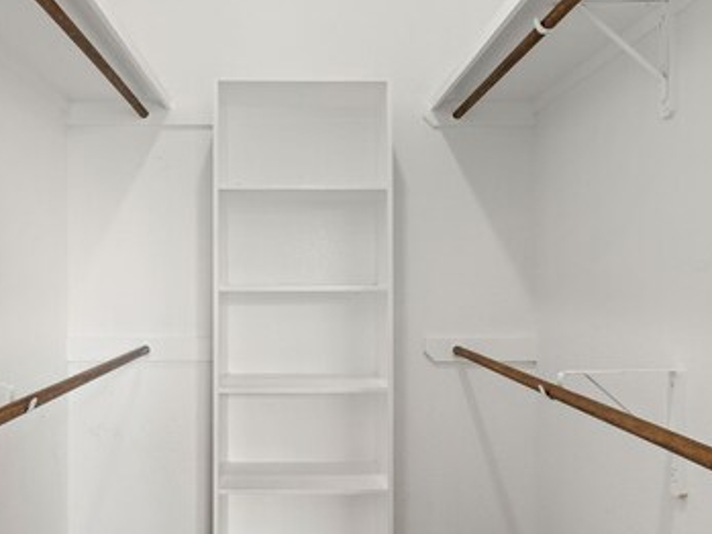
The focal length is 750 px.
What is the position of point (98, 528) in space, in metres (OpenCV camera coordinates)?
(-0.89, 0.90, 2.51)

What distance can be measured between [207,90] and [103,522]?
1.53m

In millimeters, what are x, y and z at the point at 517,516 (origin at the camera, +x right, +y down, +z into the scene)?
(553, 866, 2636)

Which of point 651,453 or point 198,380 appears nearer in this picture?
point 651,453

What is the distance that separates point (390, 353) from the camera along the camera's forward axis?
231cm

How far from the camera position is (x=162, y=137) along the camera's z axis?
101 inches

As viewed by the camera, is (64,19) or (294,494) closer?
(64,19)

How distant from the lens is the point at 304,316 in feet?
8.47

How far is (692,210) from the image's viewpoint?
1649 millimetres

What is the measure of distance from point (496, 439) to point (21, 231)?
169 centimetres

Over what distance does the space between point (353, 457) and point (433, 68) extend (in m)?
1.38

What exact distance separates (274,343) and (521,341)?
2.78ft

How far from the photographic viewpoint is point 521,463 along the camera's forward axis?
264 cm

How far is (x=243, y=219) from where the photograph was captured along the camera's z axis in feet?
8.40

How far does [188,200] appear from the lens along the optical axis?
2563 millimetres

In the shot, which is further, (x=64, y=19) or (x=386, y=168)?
(x=386, y=168)

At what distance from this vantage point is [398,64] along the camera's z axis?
8.74ft

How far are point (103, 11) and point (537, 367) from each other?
1.78 metres

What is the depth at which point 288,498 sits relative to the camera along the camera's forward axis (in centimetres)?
255

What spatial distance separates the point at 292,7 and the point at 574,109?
1.02 metres

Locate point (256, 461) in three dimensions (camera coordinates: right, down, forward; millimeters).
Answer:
(-346, 670, 2549)
